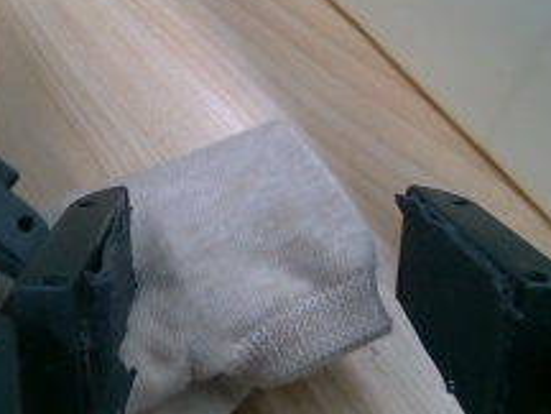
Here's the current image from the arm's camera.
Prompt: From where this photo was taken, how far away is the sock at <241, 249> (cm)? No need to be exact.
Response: 9 cm

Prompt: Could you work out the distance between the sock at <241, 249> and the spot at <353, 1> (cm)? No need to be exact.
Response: 12 cm

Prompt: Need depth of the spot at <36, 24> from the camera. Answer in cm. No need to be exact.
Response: 18 cm

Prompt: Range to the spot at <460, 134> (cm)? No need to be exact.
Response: 16 cm

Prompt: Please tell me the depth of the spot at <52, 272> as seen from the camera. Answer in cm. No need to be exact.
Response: 6 cm

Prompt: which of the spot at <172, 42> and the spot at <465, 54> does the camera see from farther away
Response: the spot at <172, 42>

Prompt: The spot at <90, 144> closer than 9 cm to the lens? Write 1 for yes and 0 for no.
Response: 0

